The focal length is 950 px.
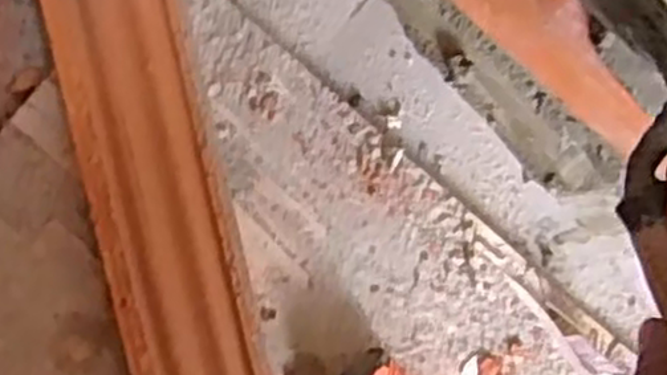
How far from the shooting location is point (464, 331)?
0.464 m

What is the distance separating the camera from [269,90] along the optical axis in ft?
1.444

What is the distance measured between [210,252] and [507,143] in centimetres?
16.0

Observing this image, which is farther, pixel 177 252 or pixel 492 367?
pixel 492 367

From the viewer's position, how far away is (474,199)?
1.543 ft

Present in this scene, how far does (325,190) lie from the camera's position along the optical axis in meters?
0.448

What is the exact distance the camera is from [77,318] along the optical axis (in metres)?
0.431

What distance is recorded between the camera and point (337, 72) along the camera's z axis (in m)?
0.456

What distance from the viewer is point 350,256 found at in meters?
0.452

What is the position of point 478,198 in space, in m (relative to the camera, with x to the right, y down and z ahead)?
(0.071, 0.005, 0.472)

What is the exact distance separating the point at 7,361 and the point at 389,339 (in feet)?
0.573

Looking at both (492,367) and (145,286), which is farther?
(492,367)

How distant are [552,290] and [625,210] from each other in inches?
6.16

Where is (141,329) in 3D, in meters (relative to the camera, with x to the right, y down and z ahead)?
(-0.083, 0.061, 0.414)

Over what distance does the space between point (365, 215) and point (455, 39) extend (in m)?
0.097

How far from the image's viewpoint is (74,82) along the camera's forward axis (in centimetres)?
40.4

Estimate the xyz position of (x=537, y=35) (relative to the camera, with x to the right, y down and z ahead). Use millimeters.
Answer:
(90, -68, 421)

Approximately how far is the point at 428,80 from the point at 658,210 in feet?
0.582

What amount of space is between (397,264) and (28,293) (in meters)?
0.170

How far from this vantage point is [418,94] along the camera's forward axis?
46.5 cm

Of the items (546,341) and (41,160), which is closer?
(41,160)
